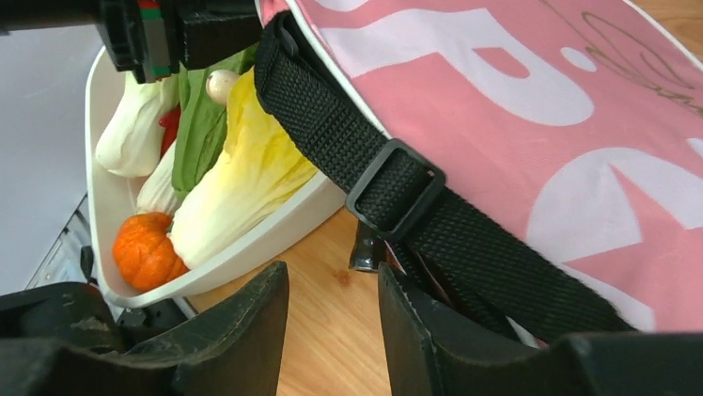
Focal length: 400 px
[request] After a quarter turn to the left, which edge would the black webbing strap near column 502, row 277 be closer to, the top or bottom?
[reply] top
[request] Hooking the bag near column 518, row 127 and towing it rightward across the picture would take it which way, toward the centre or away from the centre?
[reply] away from the centre
